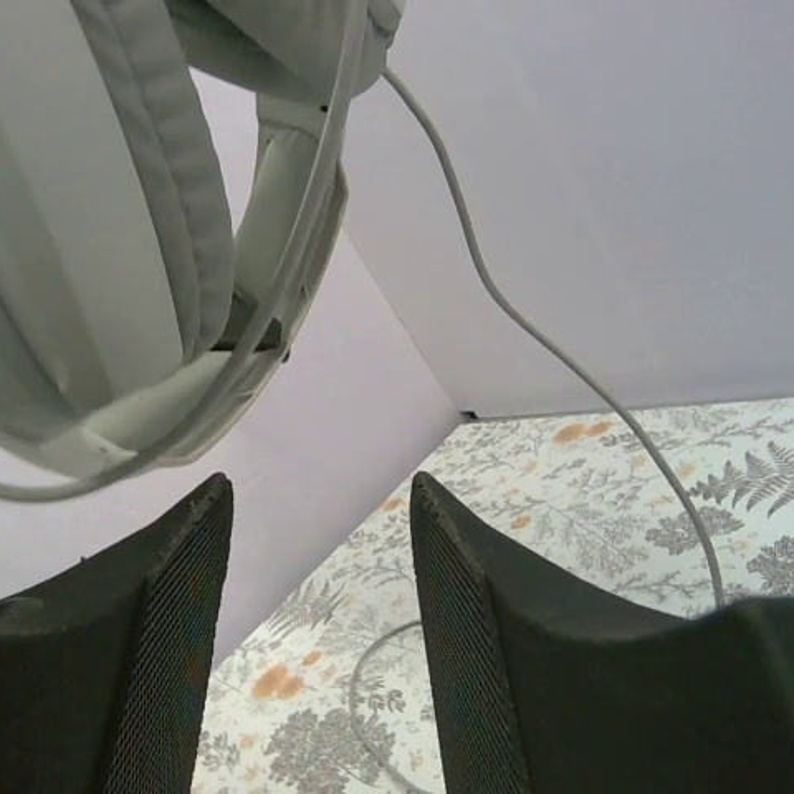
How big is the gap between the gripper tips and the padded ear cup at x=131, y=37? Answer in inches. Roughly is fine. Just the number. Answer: 4
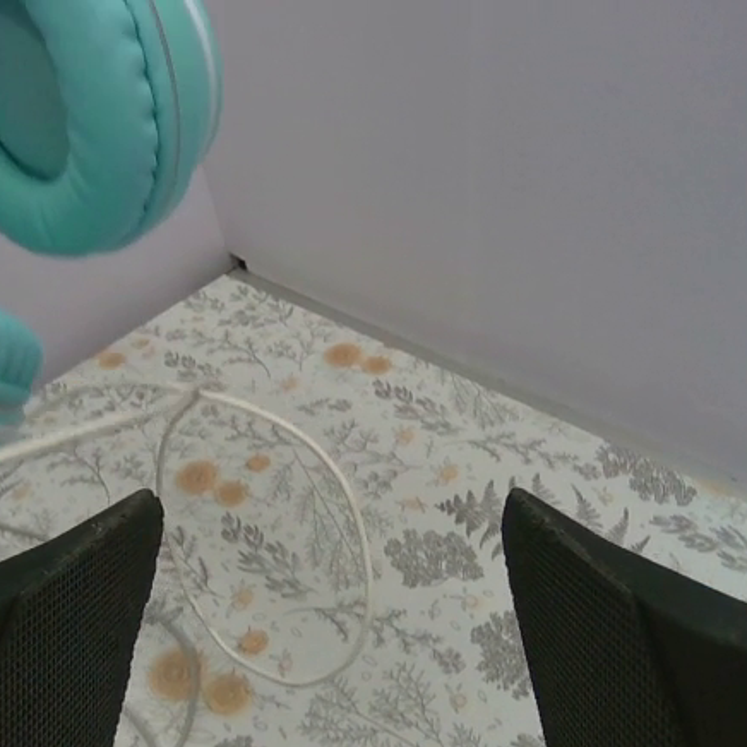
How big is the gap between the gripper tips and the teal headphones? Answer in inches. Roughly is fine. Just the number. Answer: 4
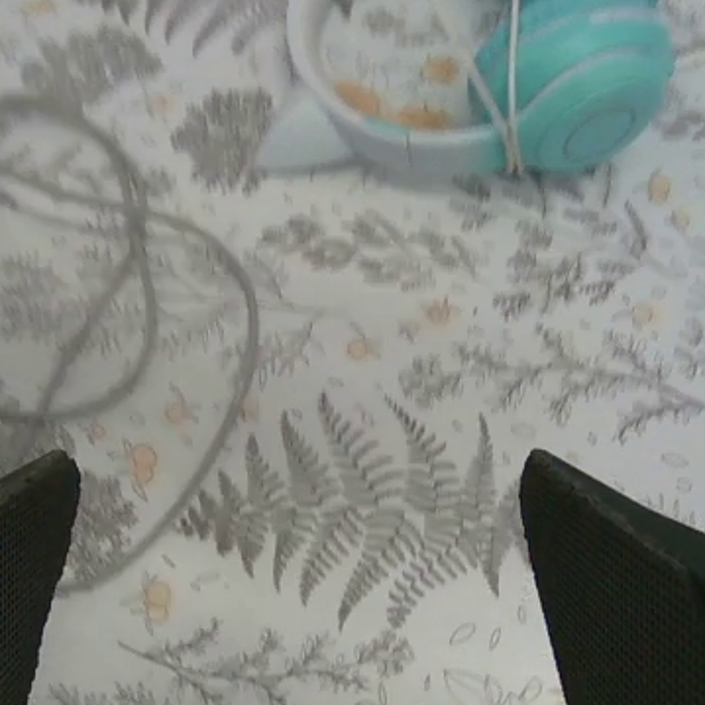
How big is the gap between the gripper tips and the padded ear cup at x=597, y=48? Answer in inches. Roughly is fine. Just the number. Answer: 10
